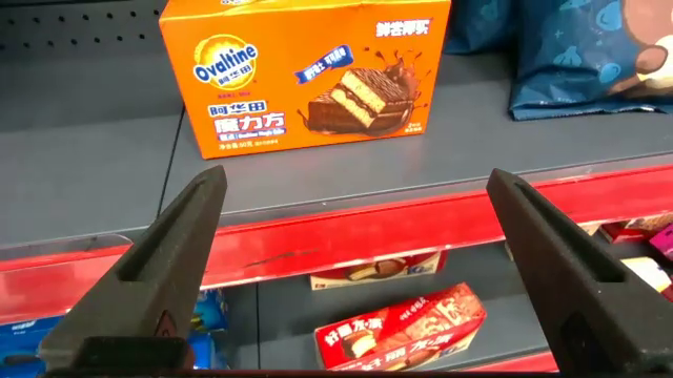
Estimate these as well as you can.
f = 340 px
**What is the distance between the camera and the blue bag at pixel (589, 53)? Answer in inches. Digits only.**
10.4

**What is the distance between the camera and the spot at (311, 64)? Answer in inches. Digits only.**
8.9

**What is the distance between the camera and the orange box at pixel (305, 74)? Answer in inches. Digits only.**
9.0

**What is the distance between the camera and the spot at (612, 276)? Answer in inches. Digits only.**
3.1

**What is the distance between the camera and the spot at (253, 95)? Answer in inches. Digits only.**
9.1

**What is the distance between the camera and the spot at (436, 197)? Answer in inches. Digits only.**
9.3

